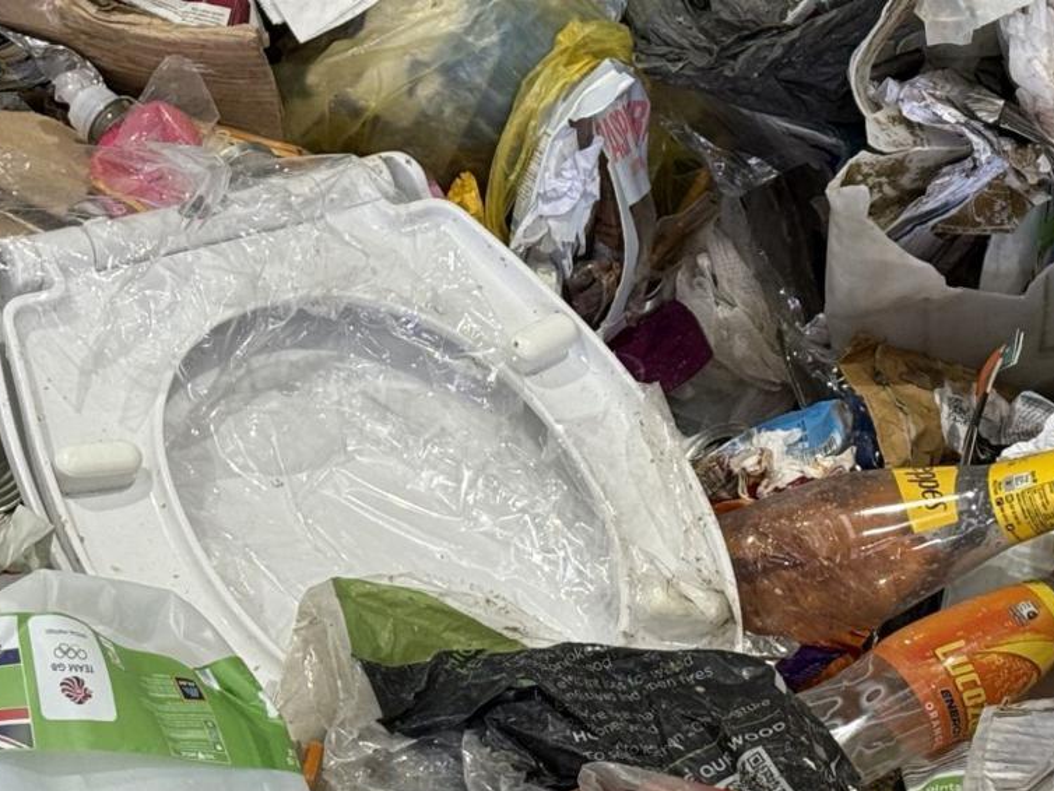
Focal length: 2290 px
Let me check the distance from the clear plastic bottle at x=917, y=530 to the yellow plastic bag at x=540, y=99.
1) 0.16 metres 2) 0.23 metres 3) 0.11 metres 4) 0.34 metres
4
